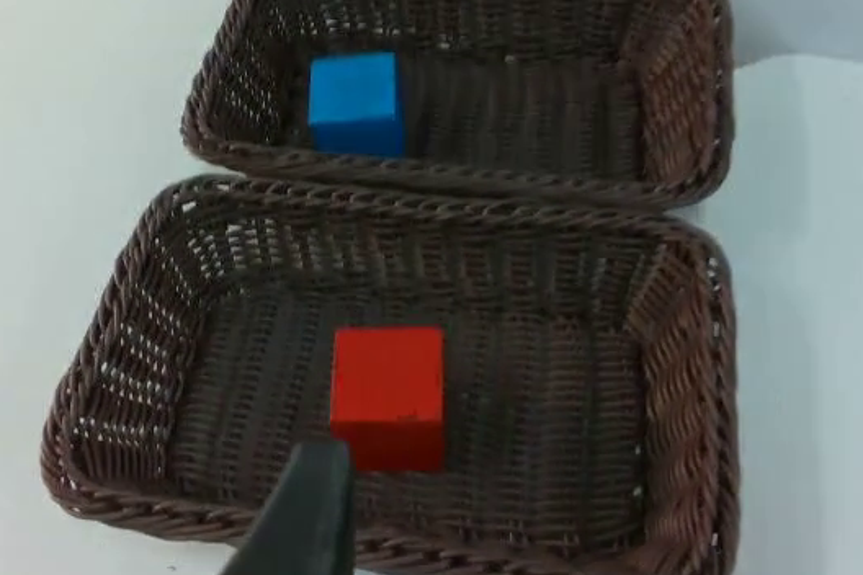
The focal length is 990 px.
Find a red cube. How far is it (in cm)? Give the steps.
Location: (386, 381)
Edge pixels: (387, 327), (387, 471)
Span in the image = 471 - 327 = 144 px
Real span ≈ 6.8 cm
Depth = focal length * real span / span in the image = 990 * 6.8 / 144 = 46.8 cm
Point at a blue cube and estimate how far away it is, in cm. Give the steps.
Location: (353, 90)
Edge pixels: (309, 104), (399, 104)
Span in the image = 399 - 309 = 90 px
Real span ≈ 5.1 cm
Depth = focal length * real span / span in the image = 990 * 5.1 / 90 = 56.1 cm
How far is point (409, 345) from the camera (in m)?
0.45
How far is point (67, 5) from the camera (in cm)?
75.6
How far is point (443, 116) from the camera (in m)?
0.61
